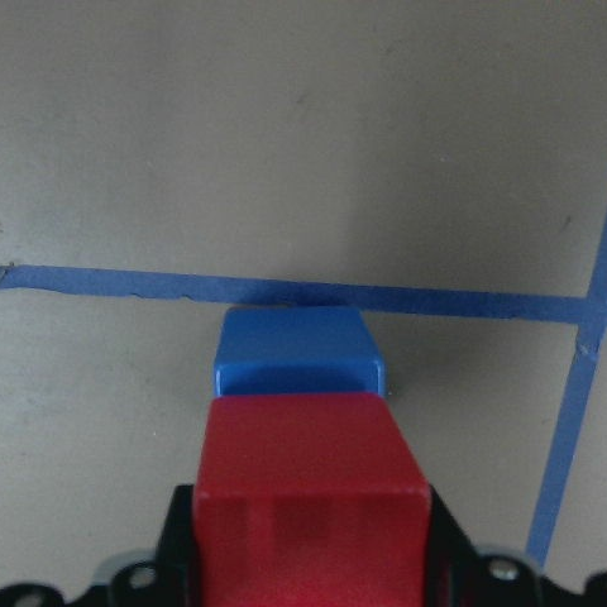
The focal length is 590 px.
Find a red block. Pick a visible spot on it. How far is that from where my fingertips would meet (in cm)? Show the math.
Where the fingertips would meet: pixel (302, 515), depth ≈ 16.0 cm
Red block: pixel (311, 508), depth ≈ 12.3 cm
Forward = object depth - fingertip depth = 12.3 - 16.0 = -3.7 cm
Right of the fingertips ≈ -0.1 cm
Down from the fingertips ≈ -1.5 cm
Distance = √(forward² + right² + down²) = √((-3.7)² + (-0.1)² + (-1.5)²) = 4.0 cm
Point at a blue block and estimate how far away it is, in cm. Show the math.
Location: (275, 350)
Edges: (218, 351), (378, 351)
Size in pixels = 378 - 218 = 160 px
Physical size ≈ 4.8 cm
Depth = focal length · physical size / size in pixels = 590 · 4.8 / 160 = 17.7 cm
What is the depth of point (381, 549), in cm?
12.5
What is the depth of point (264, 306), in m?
0.215
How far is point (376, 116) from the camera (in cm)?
19.4
